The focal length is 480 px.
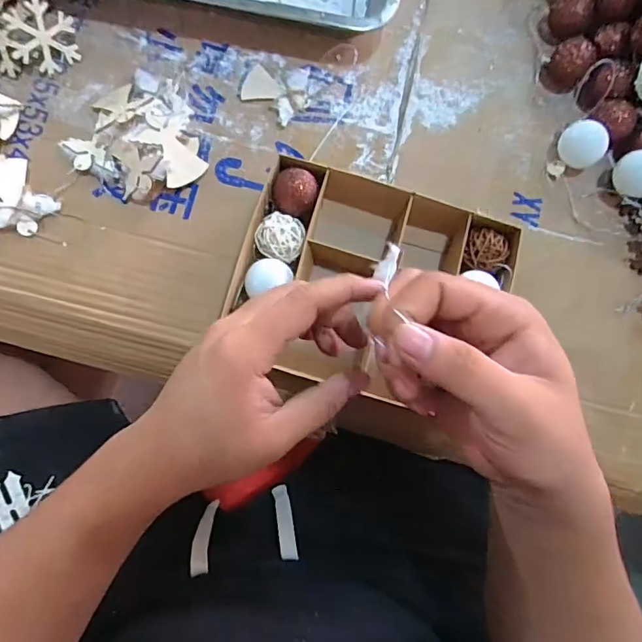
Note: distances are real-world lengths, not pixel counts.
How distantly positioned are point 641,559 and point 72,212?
1481mm

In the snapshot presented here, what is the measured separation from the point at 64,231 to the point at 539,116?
1.431 ft

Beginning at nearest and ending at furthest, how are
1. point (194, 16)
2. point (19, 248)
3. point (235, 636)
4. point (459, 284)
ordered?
point (459, 284)
point (235, 636)
point (19, 248)
point (194, 16)

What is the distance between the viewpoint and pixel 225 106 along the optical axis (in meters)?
0.42

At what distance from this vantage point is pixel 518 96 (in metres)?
0.45

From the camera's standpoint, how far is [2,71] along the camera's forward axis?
40.4 centimetres

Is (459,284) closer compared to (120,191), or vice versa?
(459,284)

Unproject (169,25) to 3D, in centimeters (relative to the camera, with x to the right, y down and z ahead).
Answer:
(-13.8, -27.0, 43.5)

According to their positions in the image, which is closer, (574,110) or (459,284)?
(459,284)

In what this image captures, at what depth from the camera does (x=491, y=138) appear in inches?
17.08

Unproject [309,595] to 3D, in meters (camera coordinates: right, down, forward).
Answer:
(-0.009, 0.220, 0.381)

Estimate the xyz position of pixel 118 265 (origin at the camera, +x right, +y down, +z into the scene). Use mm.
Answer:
(-167, -46, 394)

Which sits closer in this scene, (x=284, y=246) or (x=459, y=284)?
(x=459, y=284)

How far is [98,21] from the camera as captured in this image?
0.42 metres

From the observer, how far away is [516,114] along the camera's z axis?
0.44 metres

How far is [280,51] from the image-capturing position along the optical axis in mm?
450

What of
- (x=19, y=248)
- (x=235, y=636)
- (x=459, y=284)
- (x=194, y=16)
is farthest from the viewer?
(x=194, y=16)

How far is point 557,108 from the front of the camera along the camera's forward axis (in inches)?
17.80

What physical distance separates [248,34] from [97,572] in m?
0.45

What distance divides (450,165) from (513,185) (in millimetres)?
59

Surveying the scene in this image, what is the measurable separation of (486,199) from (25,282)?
0.39 meters

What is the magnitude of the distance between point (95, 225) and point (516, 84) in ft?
1.32

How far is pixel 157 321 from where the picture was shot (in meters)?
0.40
